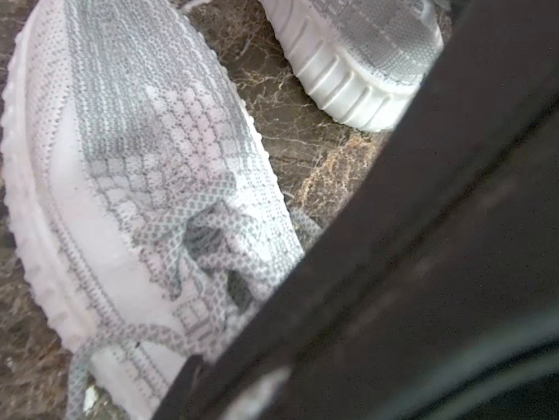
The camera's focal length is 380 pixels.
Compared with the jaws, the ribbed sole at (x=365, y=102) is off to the right.
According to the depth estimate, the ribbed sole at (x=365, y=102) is 7 inches from the camera.
